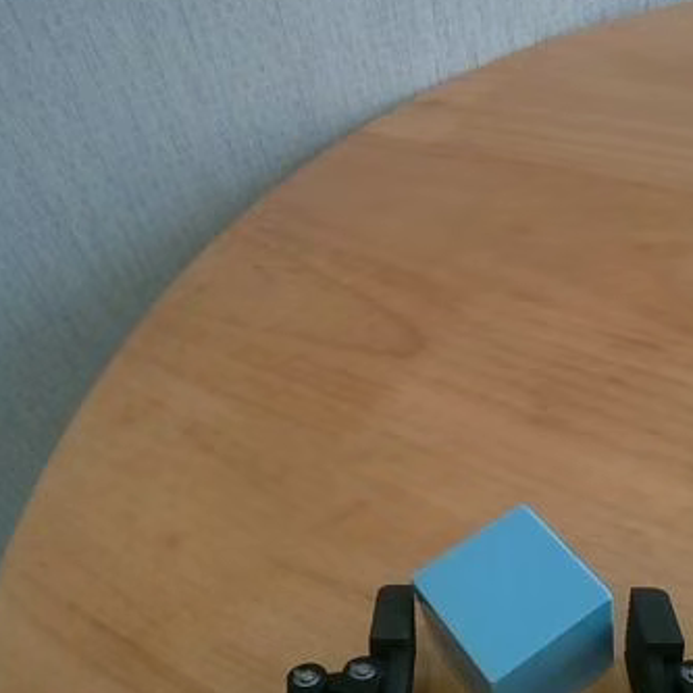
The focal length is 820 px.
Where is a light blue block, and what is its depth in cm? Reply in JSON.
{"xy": [519, 610], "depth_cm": 15.8}
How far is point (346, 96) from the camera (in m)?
0.364
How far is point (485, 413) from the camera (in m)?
0.237
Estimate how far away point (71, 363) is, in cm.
37.1
